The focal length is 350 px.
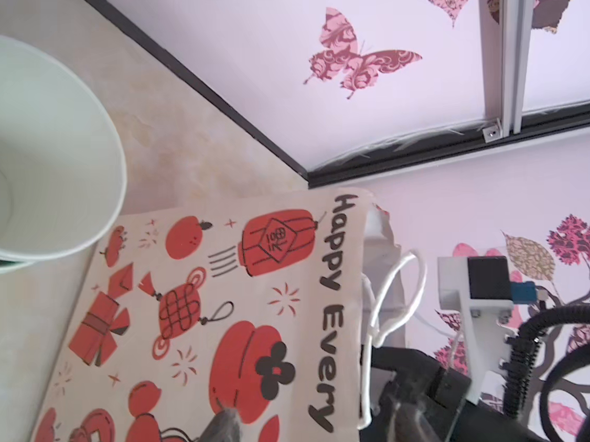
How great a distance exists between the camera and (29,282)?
0.978ft

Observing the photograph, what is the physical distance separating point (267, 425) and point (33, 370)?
225 mm

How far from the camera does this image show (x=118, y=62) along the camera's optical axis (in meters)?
0.41

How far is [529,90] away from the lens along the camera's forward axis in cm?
58.9

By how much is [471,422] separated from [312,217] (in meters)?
0.14

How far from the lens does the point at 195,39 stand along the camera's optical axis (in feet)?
1.64

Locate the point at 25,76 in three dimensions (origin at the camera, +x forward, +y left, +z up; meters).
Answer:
(0.170, 0.123, 0.062)

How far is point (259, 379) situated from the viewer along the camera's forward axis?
189 millimetres

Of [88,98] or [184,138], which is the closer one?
[88,98]

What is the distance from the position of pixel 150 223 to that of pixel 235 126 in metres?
0.33

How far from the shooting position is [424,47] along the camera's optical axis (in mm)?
526

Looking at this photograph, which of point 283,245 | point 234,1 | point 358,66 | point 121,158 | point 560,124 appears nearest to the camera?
point 121,158

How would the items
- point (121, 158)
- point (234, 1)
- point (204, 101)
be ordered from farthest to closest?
point (204, 101) > point (234, 1) > point (121, 158)

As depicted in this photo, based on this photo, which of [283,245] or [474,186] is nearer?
[283,245]

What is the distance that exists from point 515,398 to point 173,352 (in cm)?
21.6

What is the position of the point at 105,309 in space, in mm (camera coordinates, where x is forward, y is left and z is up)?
(283, 147, -65)

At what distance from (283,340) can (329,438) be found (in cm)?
5.1

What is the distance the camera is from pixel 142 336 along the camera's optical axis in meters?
0.25

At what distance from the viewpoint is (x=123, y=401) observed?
0.24m

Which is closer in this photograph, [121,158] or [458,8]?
[121,158]

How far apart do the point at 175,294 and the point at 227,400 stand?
0.271 feet

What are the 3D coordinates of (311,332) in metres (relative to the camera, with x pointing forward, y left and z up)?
(0.185, -0.009, -0.055)

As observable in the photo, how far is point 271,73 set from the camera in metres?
0.57
